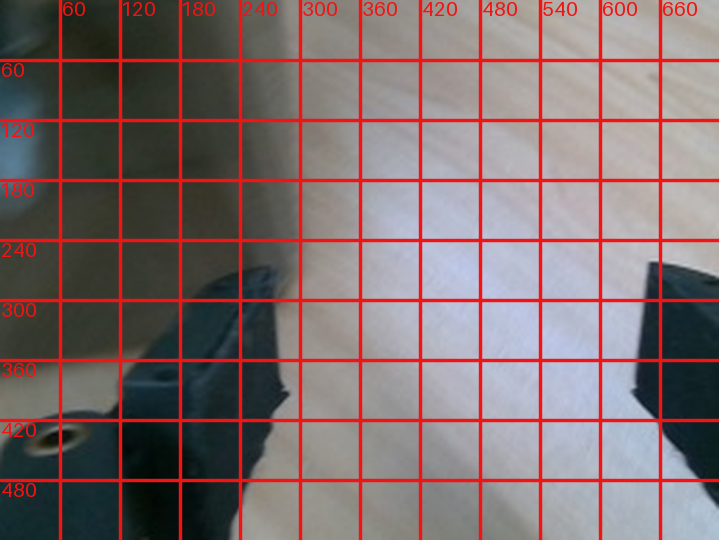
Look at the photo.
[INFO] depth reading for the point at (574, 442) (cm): 14.4
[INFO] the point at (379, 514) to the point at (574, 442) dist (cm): 5.1
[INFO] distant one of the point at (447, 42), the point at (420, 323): point at (447, 42)
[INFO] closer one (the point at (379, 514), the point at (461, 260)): point at (379, 514)
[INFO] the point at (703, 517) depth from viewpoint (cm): 13.1
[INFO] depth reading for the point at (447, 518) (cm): 13.8
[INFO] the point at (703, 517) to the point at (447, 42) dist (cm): 18.7
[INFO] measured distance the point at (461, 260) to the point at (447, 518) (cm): 7.4
